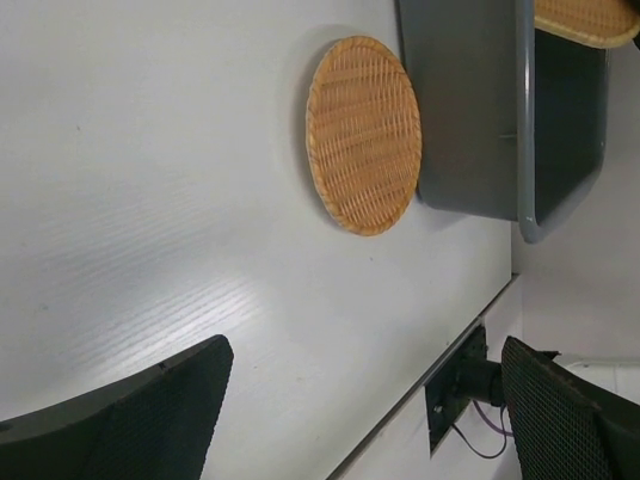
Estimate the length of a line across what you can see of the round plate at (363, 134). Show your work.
Real size ≈ 17.5 cm
Edge pixels: (364, 36), (364, 235)
Size in pixels = 235 - 36 = 199 px
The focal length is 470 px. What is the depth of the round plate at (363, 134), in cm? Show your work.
Depth = focal length × real size / size in pixels = 470 × 17.5 / 199 = 41.3 cm
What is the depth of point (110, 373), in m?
0.286
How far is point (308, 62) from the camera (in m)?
0.389
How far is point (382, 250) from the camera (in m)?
0.515
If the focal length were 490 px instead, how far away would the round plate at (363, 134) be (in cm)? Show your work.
Depth = focal length × real size / size in pixels = 490 × 17.5 / 199 = 43.1 cm
